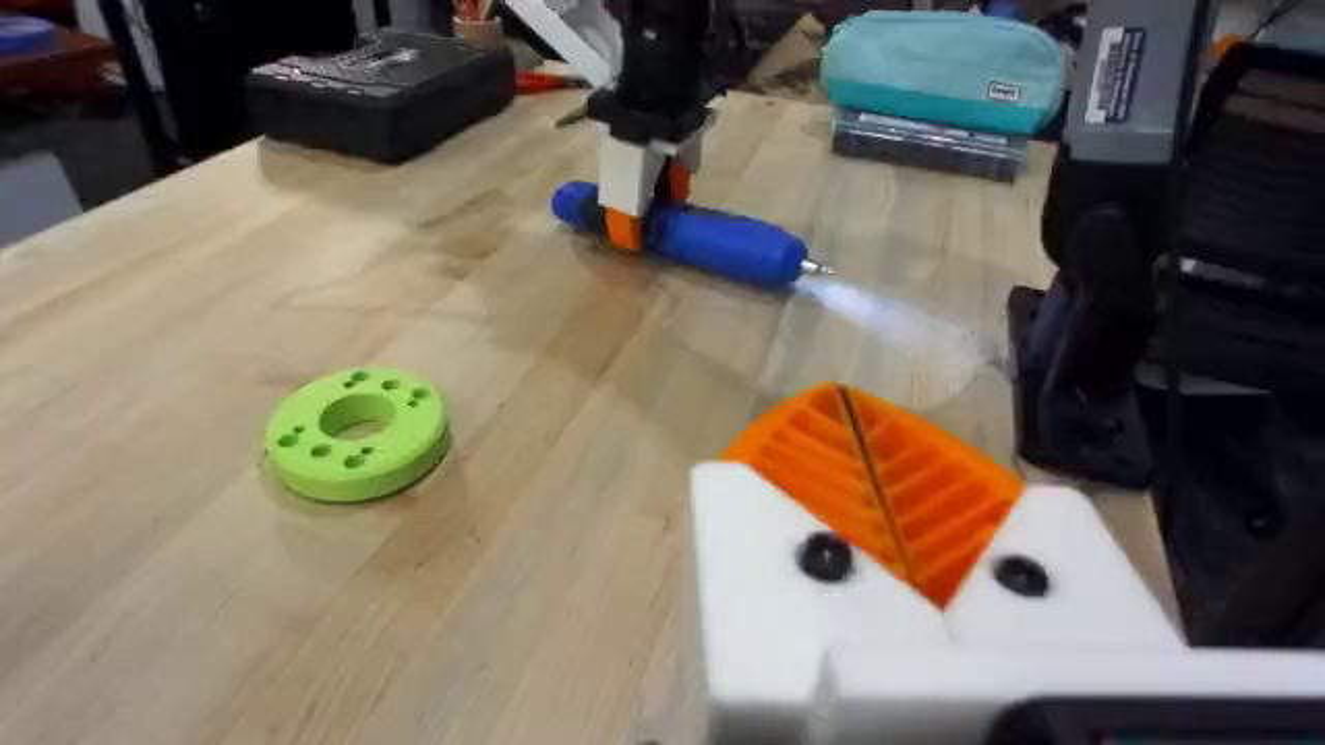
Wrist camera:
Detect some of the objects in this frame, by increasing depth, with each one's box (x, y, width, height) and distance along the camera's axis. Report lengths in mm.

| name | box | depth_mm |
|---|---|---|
| green round disc | [265, 368, 184, 135] | 406 |
| black plastic case | [246, 29, 270, 134] | 680 |
| teal pencil case | [820, 10, 246, 127] | 737 |
| clear plastic case | [832, 110, 195, 72] | 762 |

